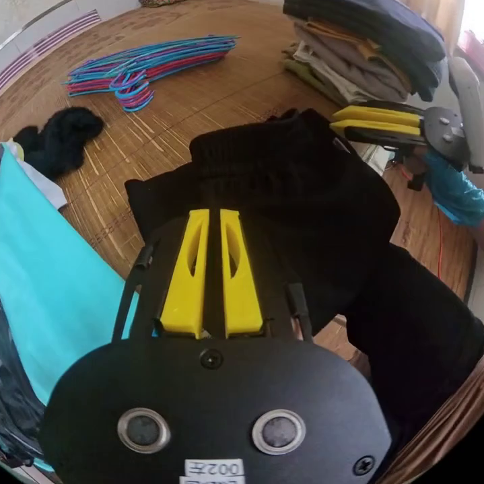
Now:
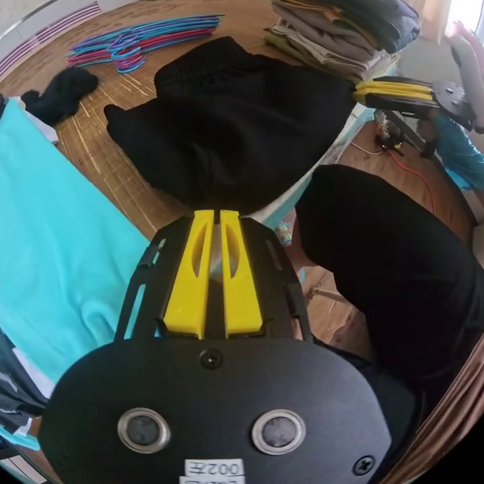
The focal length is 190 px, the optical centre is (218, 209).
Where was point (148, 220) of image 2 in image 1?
hidden
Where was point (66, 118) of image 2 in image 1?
[72, 172]
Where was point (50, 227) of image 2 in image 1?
[83, 323]
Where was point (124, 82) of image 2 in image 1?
[134, 127]
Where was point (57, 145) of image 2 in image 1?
[65, 211]
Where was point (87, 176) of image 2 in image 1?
[110, 259]
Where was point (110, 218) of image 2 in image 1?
hidden
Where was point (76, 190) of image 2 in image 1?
[102, 280]
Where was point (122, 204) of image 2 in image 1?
hidden
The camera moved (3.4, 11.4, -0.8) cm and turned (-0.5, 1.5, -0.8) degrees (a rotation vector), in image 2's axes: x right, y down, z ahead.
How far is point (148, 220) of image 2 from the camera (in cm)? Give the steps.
In image 1: hidden, so can't triangulate
Estimated depth ≈ 20.9 cm
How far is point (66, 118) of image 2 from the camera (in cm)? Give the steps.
In image 1: (72, 172)
Lens distortion: too large to triangulate
Estimated depth ≈ 29.9 cm
